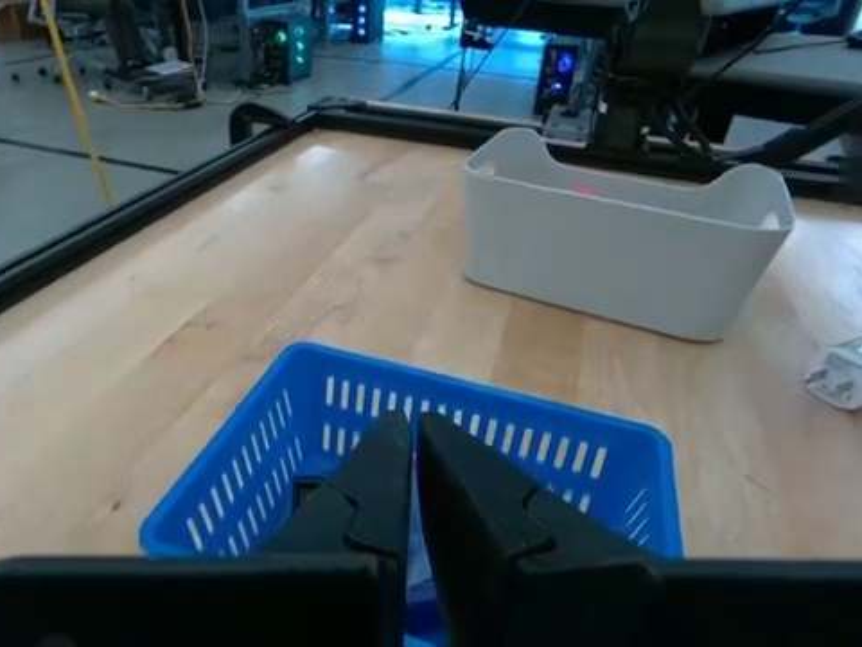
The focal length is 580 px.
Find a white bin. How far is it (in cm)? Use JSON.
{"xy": [643, 252], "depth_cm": 35.7}
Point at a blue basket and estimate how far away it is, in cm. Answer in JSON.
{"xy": [598, 457], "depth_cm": 24.2}
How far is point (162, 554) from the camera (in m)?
0.18
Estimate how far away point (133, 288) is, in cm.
41.4
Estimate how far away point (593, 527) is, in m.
0.06
